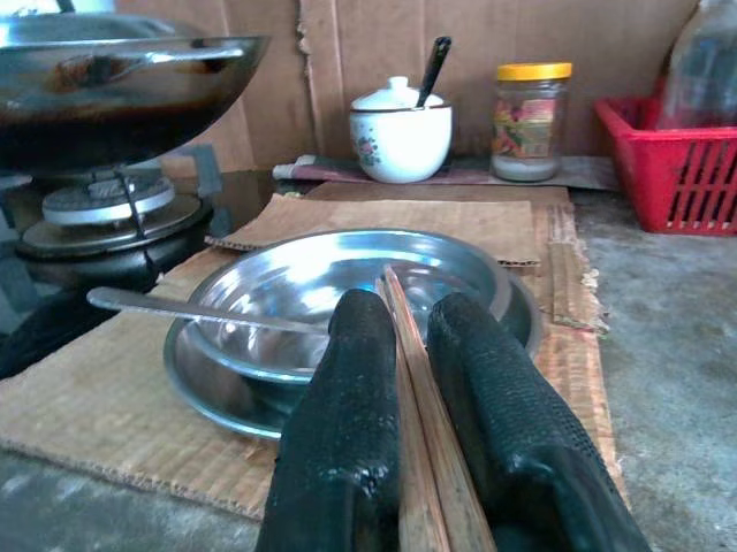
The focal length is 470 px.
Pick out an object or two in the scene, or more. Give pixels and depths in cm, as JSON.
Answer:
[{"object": "chopsticks", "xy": [405, 346], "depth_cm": 9.9}, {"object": "bowl", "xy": [289, 277], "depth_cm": 25.1}]

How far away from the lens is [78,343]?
0.26 m

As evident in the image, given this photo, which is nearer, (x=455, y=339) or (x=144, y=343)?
(x=455, y=339)

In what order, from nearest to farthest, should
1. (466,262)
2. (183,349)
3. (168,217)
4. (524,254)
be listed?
(183,349), (466,262), (524,254), (168,217)

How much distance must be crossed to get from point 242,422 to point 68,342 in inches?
7.04

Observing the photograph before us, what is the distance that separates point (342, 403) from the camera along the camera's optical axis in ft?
0.21

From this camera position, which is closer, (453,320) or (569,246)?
(453,320)

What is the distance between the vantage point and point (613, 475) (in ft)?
0.53

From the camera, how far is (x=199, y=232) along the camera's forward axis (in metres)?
0.44

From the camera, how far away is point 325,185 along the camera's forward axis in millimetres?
554

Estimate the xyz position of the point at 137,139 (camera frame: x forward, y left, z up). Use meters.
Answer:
(0.374, 0.184, 0.105)

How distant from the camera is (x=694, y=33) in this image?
0.34 m

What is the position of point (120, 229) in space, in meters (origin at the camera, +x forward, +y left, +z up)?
(0.431, 0.227, 0.038)

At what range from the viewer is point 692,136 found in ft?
1.03

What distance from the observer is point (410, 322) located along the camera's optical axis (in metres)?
0.11

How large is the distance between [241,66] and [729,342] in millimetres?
369

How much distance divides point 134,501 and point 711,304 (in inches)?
12.00

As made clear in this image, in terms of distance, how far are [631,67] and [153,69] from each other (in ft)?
1.57
